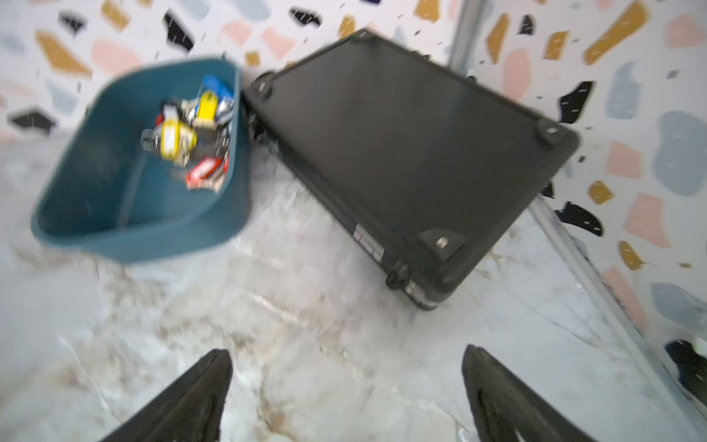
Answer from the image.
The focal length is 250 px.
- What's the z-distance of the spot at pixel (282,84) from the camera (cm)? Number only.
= 27.9
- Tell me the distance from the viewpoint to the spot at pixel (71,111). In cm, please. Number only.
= 36.8
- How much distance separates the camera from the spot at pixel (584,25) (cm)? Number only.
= 24.9
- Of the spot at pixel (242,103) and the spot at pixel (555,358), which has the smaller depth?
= spot at pixel (555,358)
